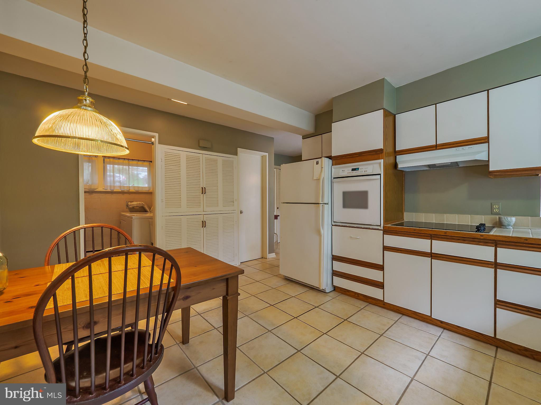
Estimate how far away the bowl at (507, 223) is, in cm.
200.3
